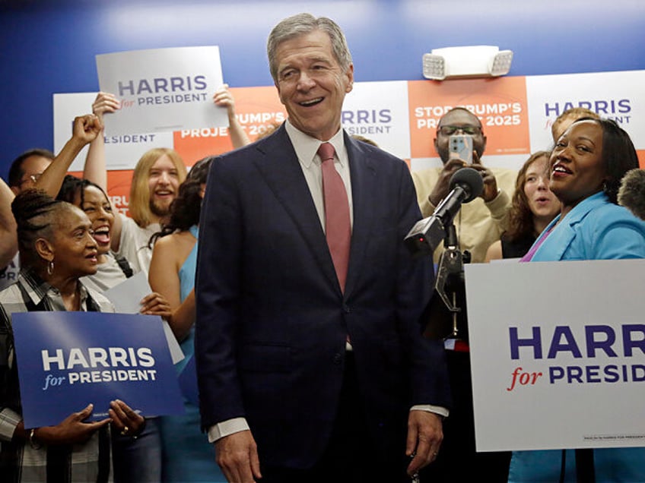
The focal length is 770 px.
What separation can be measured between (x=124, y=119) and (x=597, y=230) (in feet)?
7.40

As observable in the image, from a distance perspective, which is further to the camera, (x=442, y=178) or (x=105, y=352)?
(x=442, y=178)

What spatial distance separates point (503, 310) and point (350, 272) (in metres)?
0.46

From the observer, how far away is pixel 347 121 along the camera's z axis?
397 centimetres

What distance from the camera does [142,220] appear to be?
3.79m

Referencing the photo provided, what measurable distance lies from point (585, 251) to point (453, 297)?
726 millimetres

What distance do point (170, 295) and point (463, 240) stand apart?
1390 mm

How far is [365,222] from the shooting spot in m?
2.34

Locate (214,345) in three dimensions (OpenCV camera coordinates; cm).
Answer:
(-30, 29, 216)

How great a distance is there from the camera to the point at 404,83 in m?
4.01

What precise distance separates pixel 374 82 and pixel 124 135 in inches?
51.6

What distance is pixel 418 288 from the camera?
2.35 meters

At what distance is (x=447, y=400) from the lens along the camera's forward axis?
2.24 m

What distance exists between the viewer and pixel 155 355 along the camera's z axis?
2.93 m

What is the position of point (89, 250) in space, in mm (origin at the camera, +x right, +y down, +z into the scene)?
(-917, 37, 3014)

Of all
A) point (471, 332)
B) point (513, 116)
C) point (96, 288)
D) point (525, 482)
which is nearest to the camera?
point (471, 332)

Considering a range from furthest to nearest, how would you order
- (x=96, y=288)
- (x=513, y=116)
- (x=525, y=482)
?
(x=513, y=116)
(x=96, y=288)
(x=525, y=482)

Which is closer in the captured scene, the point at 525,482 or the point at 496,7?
the point at 525,482

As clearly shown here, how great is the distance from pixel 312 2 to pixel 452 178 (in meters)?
2.29

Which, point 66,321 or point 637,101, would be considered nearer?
point 66,321

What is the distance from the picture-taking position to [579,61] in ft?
13.1

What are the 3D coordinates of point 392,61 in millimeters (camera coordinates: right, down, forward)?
(369, -944, 4020)

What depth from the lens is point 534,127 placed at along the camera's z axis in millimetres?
3949
